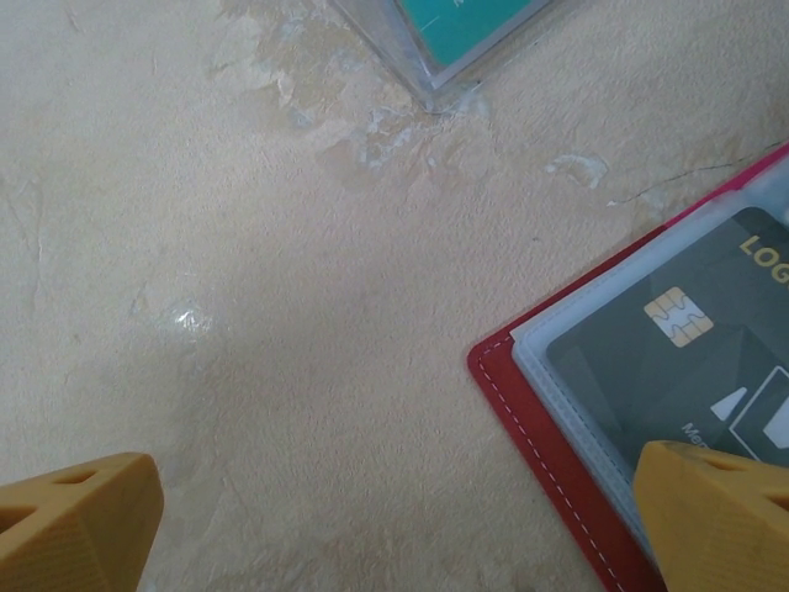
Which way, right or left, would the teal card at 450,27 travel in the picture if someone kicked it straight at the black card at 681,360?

Right

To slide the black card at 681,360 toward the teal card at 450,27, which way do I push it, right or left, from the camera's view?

Left

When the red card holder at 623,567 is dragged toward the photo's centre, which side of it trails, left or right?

Right

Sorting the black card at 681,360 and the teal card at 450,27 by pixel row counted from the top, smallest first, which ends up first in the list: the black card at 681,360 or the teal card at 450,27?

The teal card

